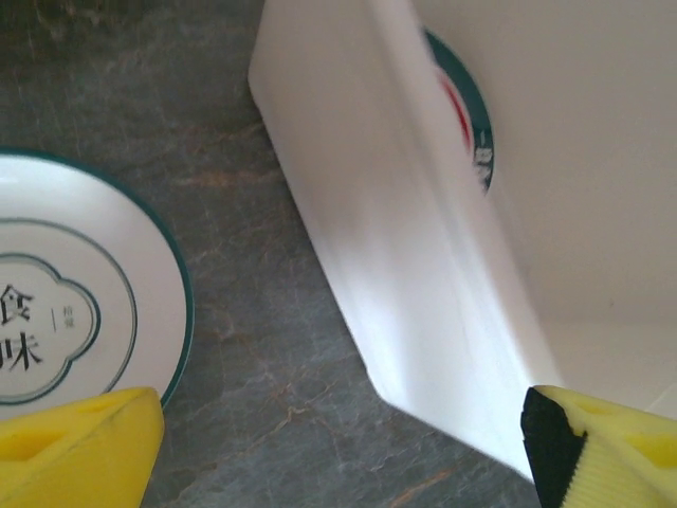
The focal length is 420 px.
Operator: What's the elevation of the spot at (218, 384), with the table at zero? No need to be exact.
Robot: About 0 mm.
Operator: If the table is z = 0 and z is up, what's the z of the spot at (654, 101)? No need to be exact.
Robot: About 127 mm.
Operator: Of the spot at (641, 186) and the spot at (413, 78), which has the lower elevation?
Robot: The spot at (641, 186).
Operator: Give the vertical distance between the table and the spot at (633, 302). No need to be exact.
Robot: About 79 mm.
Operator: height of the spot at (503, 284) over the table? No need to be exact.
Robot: About 175 mm.
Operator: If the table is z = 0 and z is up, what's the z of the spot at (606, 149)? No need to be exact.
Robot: About 91 mm.
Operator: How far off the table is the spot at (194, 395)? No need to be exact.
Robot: About 0 mm.
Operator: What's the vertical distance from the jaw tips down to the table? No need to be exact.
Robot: About 186 mm.
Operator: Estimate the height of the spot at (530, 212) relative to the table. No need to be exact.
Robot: About 19 mm.
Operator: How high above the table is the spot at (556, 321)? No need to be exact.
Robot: About 22 mm.
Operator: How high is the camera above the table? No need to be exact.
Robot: About 276 mm.
